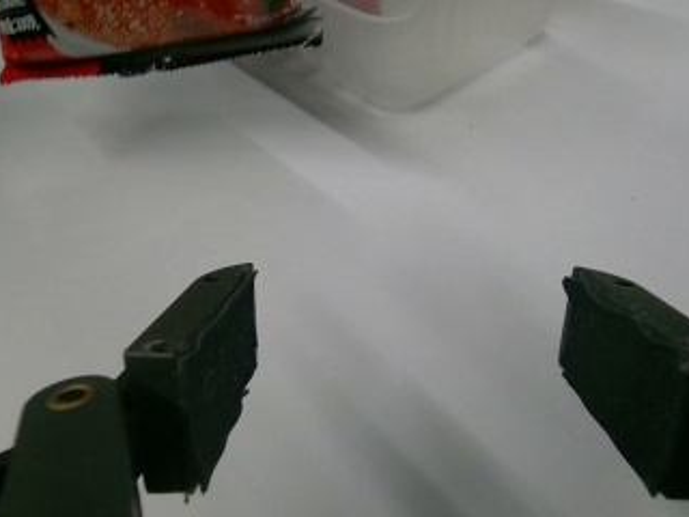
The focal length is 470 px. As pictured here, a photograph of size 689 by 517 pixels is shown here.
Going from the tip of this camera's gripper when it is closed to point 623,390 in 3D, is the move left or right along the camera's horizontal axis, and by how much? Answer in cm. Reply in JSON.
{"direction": "right", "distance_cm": 3.4}

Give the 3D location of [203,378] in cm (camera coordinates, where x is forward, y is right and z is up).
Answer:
(7.2, -2.1, -1.8)

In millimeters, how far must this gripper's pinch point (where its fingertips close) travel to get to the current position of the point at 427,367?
51

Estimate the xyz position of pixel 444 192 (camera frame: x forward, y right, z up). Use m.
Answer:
(0.200, 0.043, 0.028)

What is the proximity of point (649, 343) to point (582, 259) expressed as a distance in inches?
4.24

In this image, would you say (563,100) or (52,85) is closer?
(563,100)

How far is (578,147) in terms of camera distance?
207 millimetres

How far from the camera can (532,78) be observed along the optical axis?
0.247 m

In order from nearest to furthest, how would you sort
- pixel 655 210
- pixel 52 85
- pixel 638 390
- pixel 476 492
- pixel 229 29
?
pixel 638 390, pixel 476 492, pixel 655 210, pixel 229 29, pixel 52 85

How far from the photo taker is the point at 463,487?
0.417 ft

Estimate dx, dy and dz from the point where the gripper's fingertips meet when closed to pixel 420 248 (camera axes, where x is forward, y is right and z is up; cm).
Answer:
(7.1, 1.7, 1.0)

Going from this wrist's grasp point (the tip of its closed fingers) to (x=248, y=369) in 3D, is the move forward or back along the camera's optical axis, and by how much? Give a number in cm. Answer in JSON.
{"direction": "back", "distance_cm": 1.9}

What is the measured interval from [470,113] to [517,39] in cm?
6.3

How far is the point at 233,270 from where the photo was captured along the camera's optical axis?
9.5 cm

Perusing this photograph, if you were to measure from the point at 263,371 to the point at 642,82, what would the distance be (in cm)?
23.2

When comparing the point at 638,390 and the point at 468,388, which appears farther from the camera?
the point at 468,388

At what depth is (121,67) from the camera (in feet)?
0.692

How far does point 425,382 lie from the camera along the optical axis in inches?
5.83

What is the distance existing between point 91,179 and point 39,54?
6.0 cm

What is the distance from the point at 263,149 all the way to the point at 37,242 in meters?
0.112

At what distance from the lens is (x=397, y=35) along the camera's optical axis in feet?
0.673

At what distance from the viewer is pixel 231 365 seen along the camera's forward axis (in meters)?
0.083

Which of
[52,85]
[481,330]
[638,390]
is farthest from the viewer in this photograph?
[52,85]

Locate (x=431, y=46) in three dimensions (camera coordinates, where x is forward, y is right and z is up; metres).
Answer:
(0.214, 0.040, 0.098)

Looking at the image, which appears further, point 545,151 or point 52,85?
point 52,85

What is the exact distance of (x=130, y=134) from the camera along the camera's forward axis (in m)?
0.263

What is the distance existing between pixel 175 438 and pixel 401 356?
98 mm
